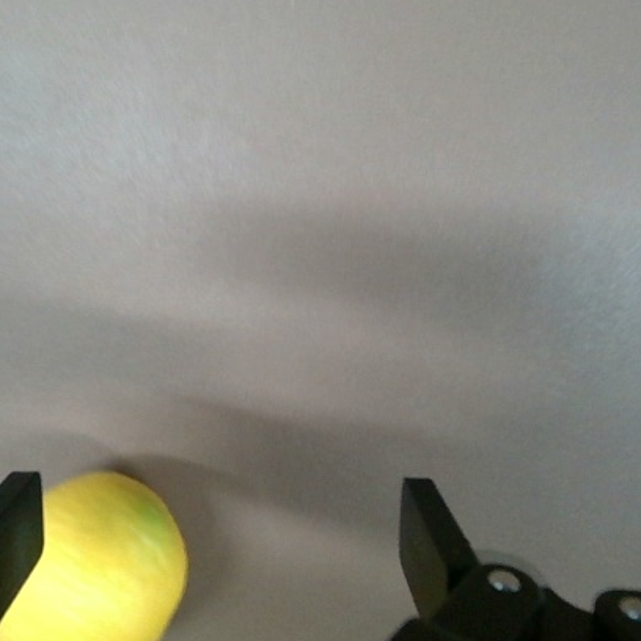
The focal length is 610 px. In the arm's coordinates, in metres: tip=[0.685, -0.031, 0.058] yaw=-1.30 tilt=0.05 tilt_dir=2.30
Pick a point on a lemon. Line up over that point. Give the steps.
Lemon: at (93, 567)
Spot straight below the gripper: (238, 436)
Error right in the image ≈ -0.039 m
Error up in the image ≈ -0.022 m
Image right, in the arm's axes = (cos(yaw), sin(yaw)) = (cos(-1.30), sin(-1.30)) = (0.267, -0.964)
Image up, in the arm's axes = (-sin(yaw), cos(yaw)) = (0.964, 0.267)
Move = error right × image right + error up × image up = -0.039 × (0.267, -0.964) + (-0.022) × (0.964, 0.267) = (-0.032, 0.032) m
Target = tip + move = (0.685, -0.031) + (-0.032, 0.032) = (0.653, 0.001) m
Length of the move = √((-0.032)² + 0.032²) = 0.045 m
Lined up to begin with (within 0.02 m)? 0.045 ≥ 0.02, so no
